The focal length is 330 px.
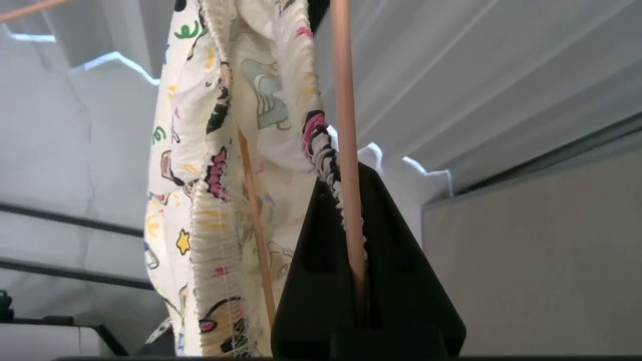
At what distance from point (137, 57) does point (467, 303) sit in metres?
1.377

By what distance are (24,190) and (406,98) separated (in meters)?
1.137

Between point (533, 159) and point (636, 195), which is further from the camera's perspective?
point (533, 159)

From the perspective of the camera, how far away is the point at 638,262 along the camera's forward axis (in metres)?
0.747

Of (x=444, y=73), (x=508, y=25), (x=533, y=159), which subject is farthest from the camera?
(x=533, y=159)

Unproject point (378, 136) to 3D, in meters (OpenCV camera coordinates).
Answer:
(0.229, -0.164, 1.220)

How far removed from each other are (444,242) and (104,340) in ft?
3.662

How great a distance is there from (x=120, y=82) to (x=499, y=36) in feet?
3.739

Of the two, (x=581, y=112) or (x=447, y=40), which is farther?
(x=581, y=112)

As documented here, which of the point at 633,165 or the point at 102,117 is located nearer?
the point at 633,165

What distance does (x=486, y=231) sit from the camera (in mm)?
1120

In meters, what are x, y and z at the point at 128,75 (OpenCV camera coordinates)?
(-0.644, -0.358, 1.100)

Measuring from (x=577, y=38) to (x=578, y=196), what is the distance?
0.423 metres

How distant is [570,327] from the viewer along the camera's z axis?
0.832m

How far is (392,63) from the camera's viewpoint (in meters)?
0.902

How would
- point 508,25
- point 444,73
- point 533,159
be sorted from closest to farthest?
point 508,25 < point 444,73 < point 533,159

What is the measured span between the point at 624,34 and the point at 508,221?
578 mm

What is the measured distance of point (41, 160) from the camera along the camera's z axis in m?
0.940

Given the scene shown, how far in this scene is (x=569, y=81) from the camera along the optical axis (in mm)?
858

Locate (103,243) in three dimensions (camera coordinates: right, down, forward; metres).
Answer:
(-0.617, 0.181, 0.929)

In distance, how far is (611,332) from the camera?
29.92 inches

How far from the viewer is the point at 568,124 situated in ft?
3.312

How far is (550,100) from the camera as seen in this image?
3.055ft
